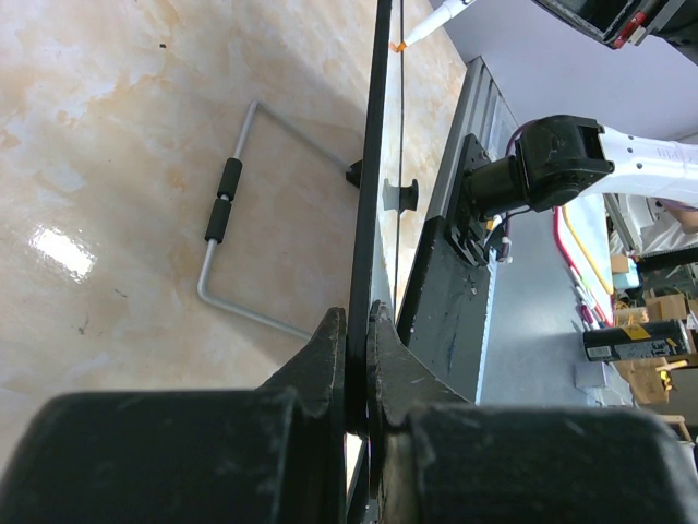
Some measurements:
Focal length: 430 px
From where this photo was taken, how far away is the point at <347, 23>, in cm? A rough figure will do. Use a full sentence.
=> The distance between the lens and the point at <347, 23> is 42 cm.
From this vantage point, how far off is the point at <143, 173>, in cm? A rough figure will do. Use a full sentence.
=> Looking through the camera, the point at <143, 173> is about 23 cm away.
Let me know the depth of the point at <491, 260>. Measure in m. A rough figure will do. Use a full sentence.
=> The camera sees the point at <491, 260> at a depth of 0.54 m.
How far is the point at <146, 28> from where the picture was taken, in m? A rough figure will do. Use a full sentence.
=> The distance between the lens and the point at <146, 28> is 0.25 m.
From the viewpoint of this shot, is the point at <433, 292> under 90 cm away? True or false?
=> true
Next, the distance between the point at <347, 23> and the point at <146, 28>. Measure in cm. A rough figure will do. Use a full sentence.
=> The distance from the point at <347, 23> to the point at <146, 28> is 23 cm.
